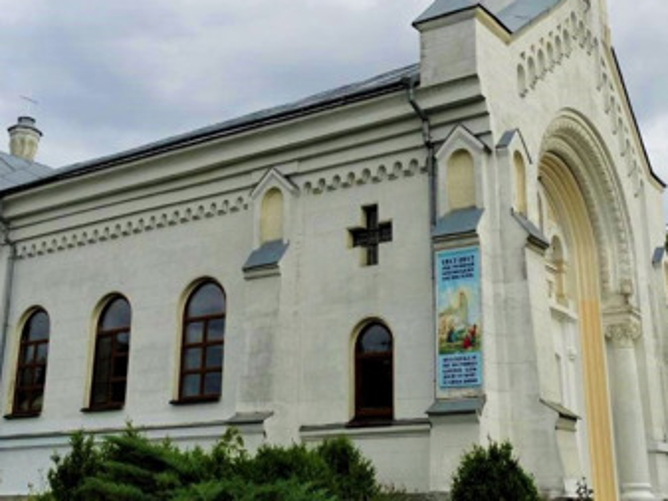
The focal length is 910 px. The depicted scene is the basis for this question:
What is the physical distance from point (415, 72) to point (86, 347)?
9337 millimetres

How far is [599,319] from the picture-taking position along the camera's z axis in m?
20.4

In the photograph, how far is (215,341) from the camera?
18127 mm

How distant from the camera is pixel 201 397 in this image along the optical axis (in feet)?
58.0

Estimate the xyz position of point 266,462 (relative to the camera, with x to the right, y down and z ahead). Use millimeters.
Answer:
(-903, 2841, 12494)

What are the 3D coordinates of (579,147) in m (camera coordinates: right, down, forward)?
(5.42, -2.28, 19.83)

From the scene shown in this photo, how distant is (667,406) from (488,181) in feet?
28.9

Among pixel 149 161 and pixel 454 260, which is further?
pixel 149 161

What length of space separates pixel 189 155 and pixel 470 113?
21.5 ft

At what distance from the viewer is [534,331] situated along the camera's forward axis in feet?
46.0

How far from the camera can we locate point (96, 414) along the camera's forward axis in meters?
19.4

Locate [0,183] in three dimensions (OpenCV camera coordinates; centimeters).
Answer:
(-841, -172, 2303)

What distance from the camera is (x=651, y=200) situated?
876 inches

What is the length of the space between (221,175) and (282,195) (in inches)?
74.6

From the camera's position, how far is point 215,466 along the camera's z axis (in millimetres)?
12206

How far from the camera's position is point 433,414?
45.2 feet

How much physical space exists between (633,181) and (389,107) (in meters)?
8.36

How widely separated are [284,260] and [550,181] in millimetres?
6846

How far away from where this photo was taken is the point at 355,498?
13300 millimetres

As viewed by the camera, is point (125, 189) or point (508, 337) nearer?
point (508, 337)
